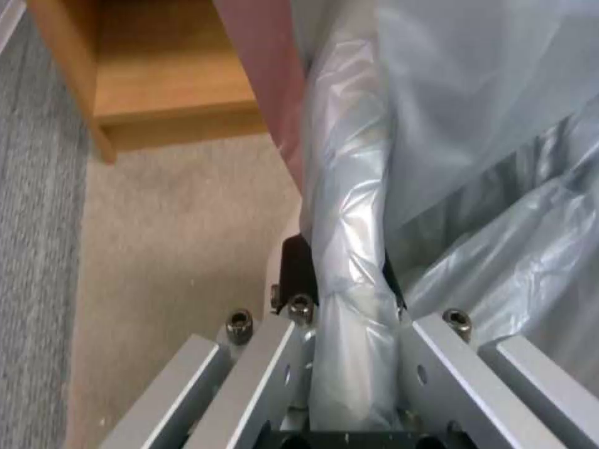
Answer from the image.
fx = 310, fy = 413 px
**Identify whichever of point (39, 238) and point (210, 46) lies farther from the camera. Tell me briefly.**
Farther: point (210, 46)

**From this vantage point, how far off is point (37, 179) (mm)? Tell me briefly.**
Maybe 419mm.

**Need the closer of point (189, 83) and point (68, 55) to the camera. Answer in a sentence.**
That would be point (68, 55).

**Quick one: depth of point (132, 358) (mm)? Tell me briefly.**
Roughly 352mm.

**Could you check if point (54, 384) is closer to the camera than 500mm?**
yes

